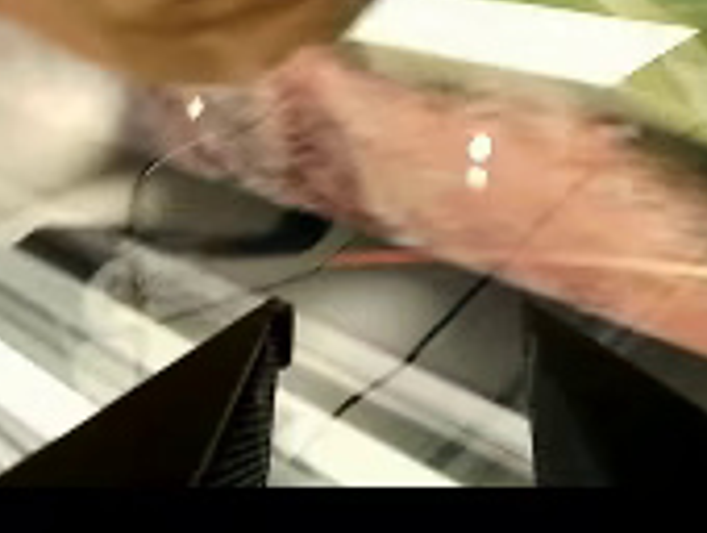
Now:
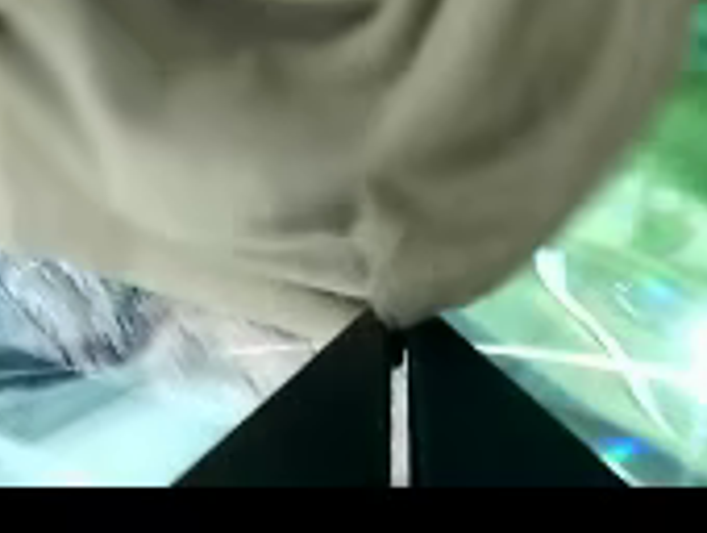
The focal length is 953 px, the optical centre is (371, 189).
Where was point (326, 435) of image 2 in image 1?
on the gripper
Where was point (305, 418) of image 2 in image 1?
on the gripper
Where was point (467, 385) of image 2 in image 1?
on the gripper
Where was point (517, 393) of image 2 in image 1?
on the gripper
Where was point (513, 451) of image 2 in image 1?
on the gripper
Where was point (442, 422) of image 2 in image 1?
on the gripper
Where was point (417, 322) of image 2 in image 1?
on the gripper
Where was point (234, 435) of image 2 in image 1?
on the gripper
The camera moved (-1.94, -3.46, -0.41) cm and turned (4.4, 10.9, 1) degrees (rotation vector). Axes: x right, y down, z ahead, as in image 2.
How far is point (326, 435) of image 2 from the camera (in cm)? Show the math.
Match in image 1: it moves with the camera, so can't triangulate
Depth ≈ 11.3 cm
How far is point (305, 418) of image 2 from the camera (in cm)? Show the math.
Match in image 1: it moves with the camera, so can't triangulate
Depth ≈ 11.8 cm
